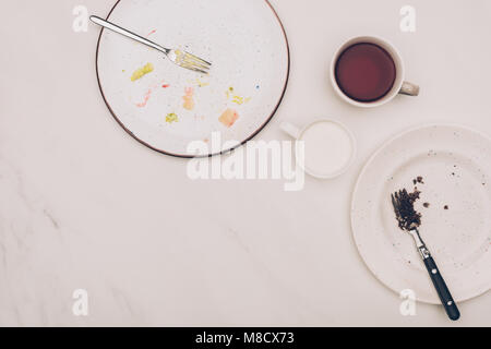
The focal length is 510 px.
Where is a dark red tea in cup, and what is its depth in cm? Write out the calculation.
Position in the image: (366, 72)
Opposite edges: (337, 59), (393, 85)
Size in pixels = sqrt((393 - 337)^2 + (85 - 59)^2) = 62 px
Actual size: about 8.2 cm
Depth = focal length * actual size / size in pixels = 510 * 8.2 / 62 = 67.5 cm
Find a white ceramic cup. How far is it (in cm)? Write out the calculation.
Position in the image: (397, 82)
Opposite edges: (334, 55), (418, 92)
Size in pixels = sqrt((418 - 334)^2 + (92 - 55)^2) = 92 px
Actual size: about 11.9 cm
Depth = focal length * actual size / size in pixels = 510 * 11.9 / 92 = 66.0 cm
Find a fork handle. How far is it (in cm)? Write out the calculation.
Position in the image: (127, 33)
Opposite edges: (91, 16), (168, 51)
Size in pixels = sqrt((168 - 91)^2 + (51 - 16)^2) = 85 px
Actual size: about 11.5 cm
Depth = focal length * actual size / size in pixels = 510 * 11.5 / 85 = 69.0 cm
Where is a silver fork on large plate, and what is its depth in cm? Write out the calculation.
Position in the image: (169, 52)
Opposite edges: (91, 16), (208, 70)
Size in pixels = sqrt((208 - 91)^2 + (70 - 16)^2) = 129 px
Actual size: about 17.7 cm
Depth = focal length * actual size / size in pixels = 510 * 17.7 / 129 = 70.0 cm
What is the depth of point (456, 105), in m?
0.715
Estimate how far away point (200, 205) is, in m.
0.732
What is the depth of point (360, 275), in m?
0.721
